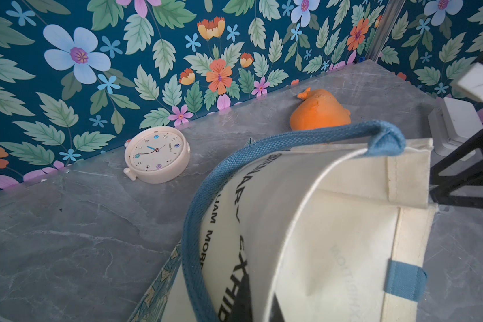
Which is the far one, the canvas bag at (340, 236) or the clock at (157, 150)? clock
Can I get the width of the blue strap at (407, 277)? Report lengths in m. 0.038
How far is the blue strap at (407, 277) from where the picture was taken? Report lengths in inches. 7.7
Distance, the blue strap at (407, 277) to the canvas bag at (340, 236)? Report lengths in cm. 7.4
